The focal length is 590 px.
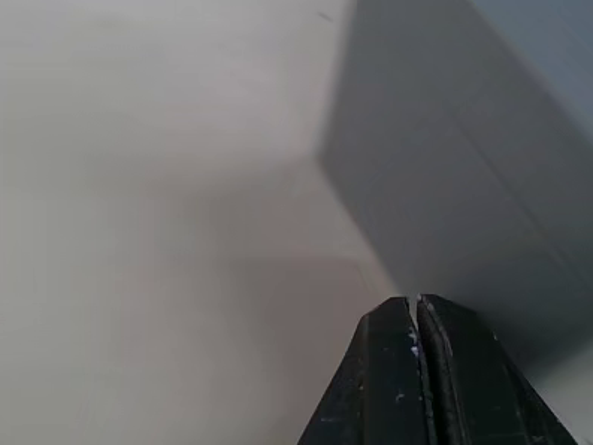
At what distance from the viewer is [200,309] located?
10.2 centimetres

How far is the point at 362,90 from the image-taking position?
10.4 centimetres

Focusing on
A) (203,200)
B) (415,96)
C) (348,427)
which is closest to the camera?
(348,427)

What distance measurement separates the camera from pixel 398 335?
76 millimetres

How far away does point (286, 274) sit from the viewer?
11.0 cm

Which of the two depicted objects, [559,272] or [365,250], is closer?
[559,272]

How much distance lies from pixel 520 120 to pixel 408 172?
2.7 centimetres

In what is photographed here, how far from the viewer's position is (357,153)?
114 mm

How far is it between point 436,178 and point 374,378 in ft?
0.123

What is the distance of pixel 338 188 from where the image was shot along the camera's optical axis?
0.408ft

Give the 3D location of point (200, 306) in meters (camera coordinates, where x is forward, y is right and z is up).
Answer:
(0.103, -0.016, -0.014)

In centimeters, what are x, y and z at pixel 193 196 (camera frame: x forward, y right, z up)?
(11.7, -2.0, 0.5)

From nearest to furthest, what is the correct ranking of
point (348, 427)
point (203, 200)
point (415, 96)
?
point (348, 427)
point (415, 96)
point (203, 200)

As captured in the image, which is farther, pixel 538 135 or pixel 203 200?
pixel 203 200

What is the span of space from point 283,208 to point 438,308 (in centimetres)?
4.7

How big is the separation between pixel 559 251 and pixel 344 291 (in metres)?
0.045

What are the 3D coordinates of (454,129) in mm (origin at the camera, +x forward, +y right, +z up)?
(85, 23, 14)

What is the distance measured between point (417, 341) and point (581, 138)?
0.032 meters

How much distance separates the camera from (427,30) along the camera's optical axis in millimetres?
84

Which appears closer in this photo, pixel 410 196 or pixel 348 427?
pixel 348 427

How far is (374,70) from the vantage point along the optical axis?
0.321ft

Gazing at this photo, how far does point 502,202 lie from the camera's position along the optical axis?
0.081 m
